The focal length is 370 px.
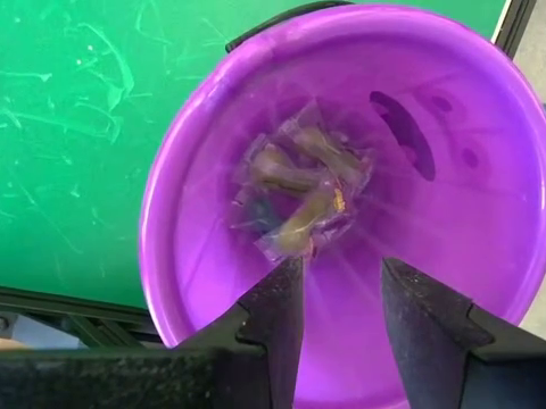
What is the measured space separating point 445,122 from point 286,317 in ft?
0.47

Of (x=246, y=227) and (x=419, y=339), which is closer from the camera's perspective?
(x=419, y=339)

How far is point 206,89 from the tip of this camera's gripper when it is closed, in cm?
6.7

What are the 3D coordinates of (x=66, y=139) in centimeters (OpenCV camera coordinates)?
(-12.3, -3.9, 23.4)

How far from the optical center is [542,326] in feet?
4.67

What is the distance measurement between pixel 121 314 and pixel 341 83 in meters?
0.21

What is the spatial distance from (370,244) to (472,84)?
0.13m

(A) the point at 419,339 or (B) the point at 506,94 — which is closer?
(A) the point at 419,339

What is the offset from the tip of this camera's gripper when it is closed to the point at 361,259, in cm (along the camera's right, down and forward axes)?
(3.8, 1.7, 13.6)

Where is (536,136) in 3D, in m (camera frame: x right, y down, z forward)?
(0.102, -0.026, 0.133)

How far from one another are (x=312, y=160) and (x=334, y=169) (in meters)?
0.02

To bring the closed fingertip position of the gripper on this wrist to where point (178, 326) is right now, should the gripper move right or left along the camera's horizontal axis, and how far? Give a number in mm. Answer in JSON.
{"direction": "left", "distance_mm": 54}

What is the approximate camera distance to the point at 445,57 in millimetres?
127

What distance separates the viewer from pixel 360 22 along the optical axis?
11.3 centimetres

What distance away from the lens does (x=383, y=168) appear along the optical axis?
9.57 inches

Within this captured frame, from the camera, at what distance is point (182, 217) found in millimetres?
133

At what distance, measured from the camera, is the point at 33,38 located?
0.22 meters

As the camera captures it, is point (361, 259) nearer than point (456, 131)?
No

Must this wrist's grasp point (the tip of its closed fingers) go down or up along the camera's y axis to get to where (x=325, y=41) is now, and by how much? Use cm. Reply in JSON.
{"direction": "up", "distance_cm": 7.2}

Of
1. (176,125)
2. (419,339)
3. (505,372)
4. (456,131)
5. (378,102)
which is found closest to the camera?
(505,372)

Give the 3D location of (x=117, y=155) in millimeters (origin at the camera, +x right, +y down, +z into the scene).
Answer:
(-96, -31, 240)

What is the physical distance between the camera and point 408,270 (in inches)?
3.58

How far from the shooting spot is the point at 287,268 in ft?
0.31

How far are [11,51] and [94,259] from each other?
12.9cm

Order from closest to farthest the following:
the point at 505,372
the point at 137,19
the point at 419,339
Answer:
the point at 505,372
the point at 419,339
the point at 137,19

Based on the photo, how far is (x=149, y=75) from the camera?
9.11 inches
